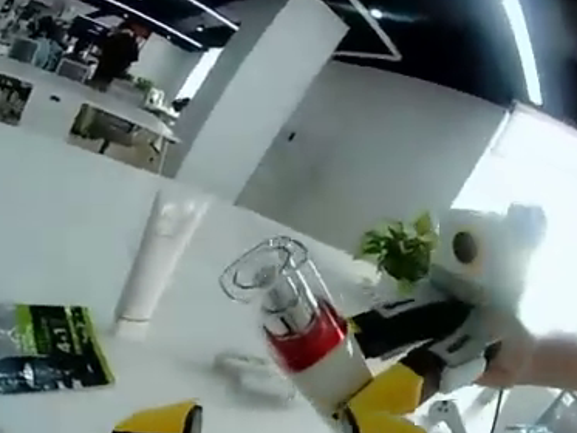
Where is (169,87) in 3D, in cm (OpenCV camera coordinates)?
(-222.1, -252.4, 562.1)

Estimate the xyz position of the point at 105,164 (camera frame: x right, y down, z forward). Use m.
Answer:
(-0.537, -0.169, 0.858)

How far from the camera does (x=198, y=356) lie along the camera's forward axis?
0.383 meters

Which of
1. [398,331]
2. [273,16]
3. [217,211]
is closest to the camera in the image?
[398,331]

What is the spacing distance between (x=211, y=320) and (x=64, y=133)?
7.141ft

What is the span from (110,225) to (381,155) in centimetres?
275.4

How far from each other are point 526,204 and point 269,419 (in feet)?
1.179

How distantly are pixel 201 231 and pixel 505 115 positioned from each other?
274.1 centimetres

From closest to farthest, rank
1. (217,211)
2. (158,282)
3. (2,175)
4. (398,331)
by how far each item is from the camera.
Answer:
(398,331), (158,282), (2,175), (217,211)

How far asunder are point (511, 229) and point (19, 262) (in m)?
0.523

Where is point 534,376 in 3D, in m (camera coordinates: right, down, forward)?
(0.222, 0.132, 0.203)

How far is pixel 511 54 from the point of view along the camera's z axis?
6.397 ft

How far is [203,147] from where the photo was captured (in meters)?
2.762

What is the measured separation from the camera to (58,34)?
3216mm

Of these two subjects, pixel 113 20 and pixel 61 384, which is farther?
pixel 113 20

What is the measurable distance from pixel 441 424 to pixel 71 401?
68.5 centimetres

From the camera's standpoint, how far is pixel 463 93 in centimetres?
260.1

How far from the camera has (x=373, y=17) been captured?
102.56 inches

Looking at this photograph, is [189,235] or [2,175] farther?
[2,175]

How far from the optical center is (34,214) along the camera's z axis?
1.410 ft

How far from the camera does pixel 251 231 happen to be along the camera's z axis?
1.075m

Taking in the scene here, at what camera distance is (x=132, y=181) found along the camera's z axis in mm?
862

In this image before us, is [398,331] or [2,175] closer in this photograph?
[398,331]
